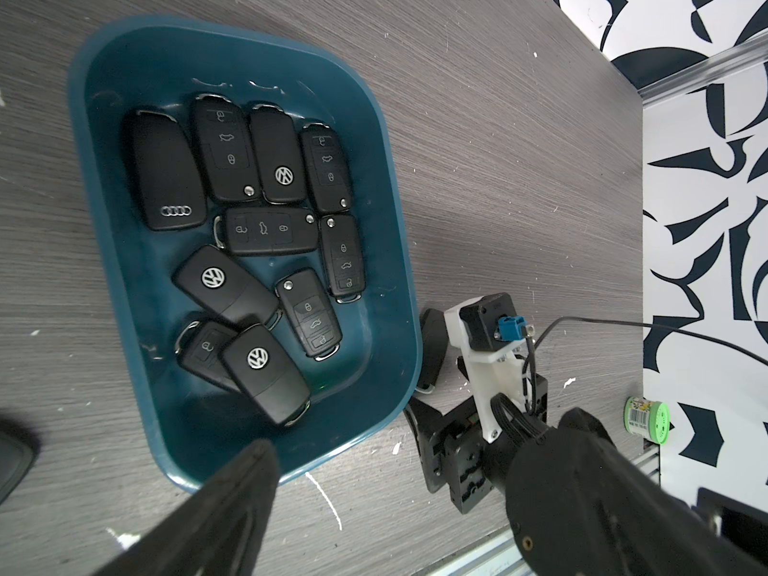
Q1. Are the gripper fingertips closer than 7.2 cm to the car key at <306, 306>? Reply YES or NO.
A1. NO

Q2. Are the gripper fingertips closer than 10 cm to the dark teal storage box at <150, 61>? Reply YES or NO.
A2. NO

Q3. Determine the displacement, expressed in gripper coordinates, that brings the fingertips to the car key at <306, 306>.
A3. left 8.5 cm, then down 3.9 cm, then forward 14.4 cm

